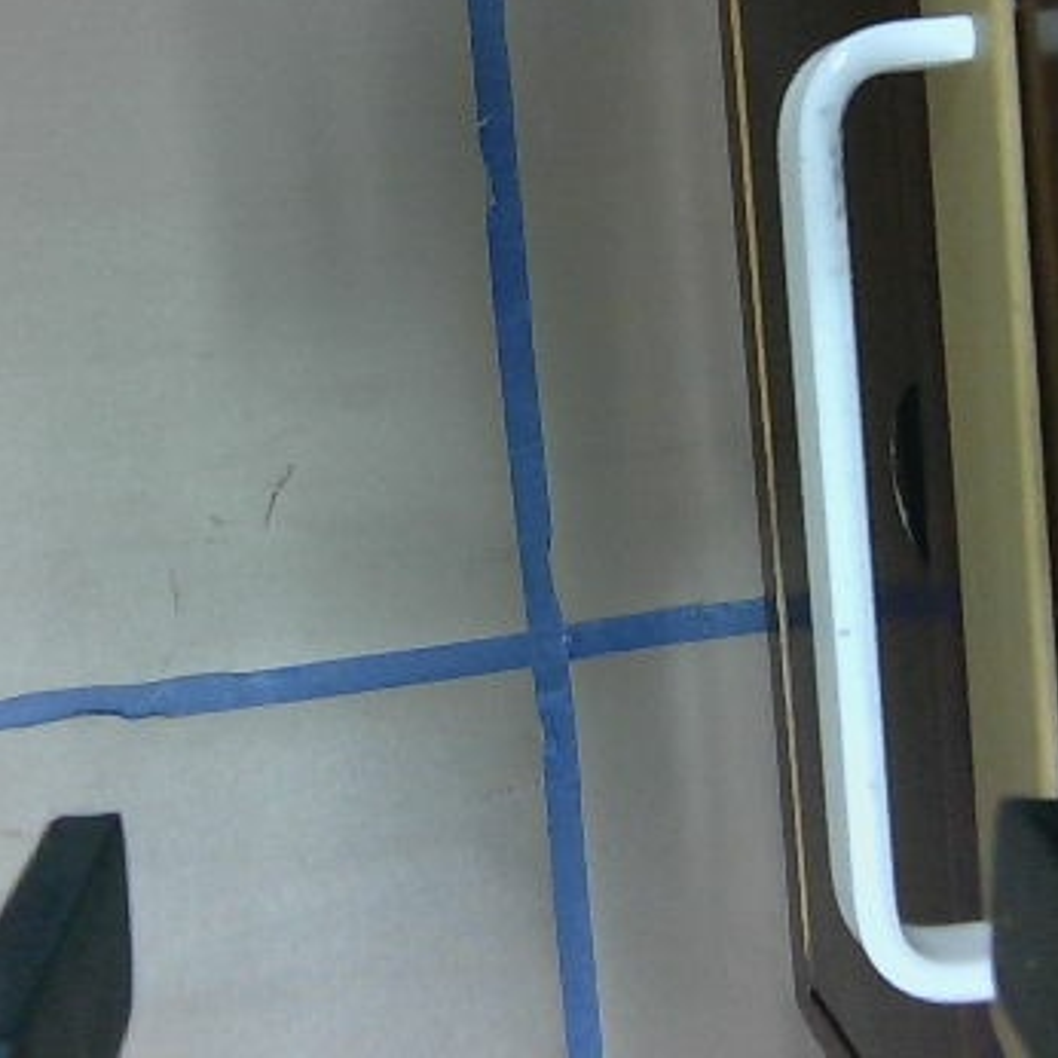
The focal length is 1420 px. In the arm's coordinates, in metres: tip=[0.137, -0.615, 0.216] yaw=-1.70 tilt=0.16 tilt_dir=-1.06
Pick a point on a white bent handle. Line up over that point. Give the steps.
White bent handle: pixel (940, 964)
Going straight down, the gripper lands at: (388, 527)
Gap right in the picture ~ 0.079 m
Gap up in the picture ~ -0.052 m
Picture right, in the arm's axes = (cos(yaw), sin(yaw)) = (cos(-1.70), sin(-1.70)) = (-0.129, -0.992)
Picture up, in the arm's axes = (-sin(yaw), cos(yaw)) = (0.992, -0.129)
Move = gap right * picture right + gap up * picture up = 0.079 * (-0.129, -0.992) + (-0.052) * (0.992, -0.129) = (-0.062, -0.072) m
New position = tip + move = (0.137, -0.615) + (-0.062, -0.072) = (0.075, -0.687) m
Length of the move = sqrt((-0.062)**2 + (-0.072)**2) = 0.095 m
Lined up before moving (within 0.02 m)? 0.095 >= 0.02, so no
